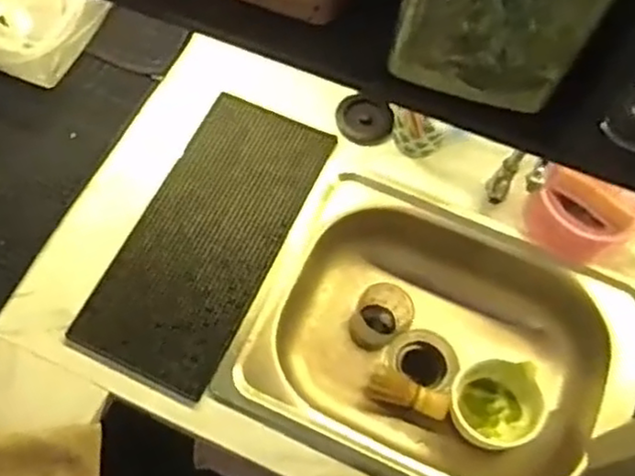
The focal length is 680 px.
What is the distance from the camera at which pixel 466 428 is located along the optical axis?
0.924 m

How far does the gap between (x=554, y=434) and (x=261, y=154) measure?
56.4 centimetres

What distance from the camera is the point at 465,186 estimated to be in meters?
1.018

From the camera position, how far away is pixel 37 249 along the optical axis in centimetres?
92.8

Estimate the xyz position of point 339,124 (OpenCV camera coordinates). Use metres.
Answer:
(0.029, -0.169, 1.044)

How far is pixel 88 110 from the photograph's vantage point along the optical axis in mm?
1010

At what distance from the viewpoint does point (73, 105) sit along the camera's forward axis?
3.315ft

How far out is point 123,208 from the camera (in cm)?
94.3

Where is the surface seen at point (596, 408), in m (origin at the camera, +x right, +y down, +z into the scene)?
(0.360, 0.224, 0.917)

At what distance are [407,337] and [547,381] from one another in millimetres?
198

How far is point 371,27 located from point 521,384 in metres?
0.557

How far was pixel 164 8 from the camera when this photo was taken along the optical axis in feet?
2.146

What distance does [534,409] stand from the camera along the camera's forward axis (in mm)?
946

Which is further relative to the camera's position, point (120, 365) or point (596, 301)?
point (596, 301)

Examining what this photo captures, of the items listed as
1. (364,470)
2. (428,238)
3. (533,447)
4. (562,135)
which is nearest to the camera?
(562,135)

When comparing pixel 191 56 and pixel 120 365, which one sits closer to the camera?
pixel 120 365

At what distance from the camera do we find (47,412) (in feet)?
2.628

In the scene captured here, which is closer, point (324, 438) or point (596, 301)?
point (324, 438)

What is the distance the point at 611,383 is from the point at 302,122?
1.836 ft

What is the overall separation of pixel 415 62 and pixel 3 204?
2.147 feet

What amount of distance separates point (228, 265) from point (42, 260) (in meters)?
0.259

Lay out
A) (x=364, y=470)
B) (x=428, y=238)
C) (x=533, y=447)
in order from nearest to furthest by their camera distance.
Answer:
(x=364, y=470), (x=533, y=447), (x=428, y=238)

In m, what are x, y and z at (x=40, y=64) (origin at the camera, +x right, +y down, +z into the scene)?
(-0.429, -0.268, 1.037)
